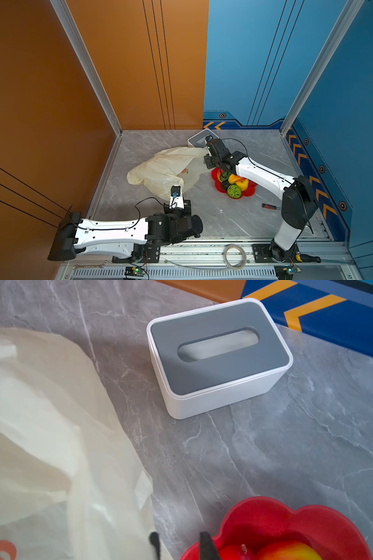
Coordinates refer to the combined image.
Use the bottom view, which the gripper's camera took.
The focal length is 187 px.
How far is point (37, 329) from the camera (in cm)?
31.9
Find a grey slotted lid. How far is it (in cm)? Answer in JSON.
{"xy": [219, 356], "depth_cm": 24.9}
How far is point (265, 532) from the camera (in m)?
0.221
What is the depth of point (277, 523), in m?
0.216
